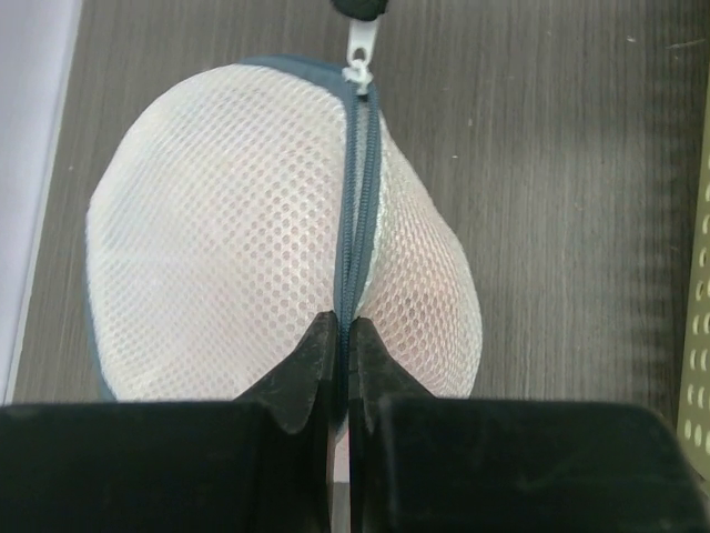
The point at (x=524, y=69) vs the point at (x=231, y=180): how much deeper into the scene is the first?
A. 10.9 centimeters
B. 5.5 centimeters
A
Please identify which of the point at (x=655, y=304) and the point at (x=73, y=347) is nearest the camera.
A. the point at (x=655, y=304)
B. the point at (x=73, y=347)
A
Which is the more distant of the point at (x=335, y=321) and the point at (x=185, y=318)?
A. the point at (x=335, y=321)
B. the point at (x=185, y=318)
B
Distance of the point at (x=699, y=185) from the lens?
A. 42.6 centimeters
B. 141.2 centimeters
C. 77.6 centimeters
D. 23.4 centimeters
D
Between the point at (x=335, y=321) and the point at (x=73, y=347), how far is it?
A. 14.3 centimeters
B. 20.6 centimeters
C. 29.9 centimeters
C
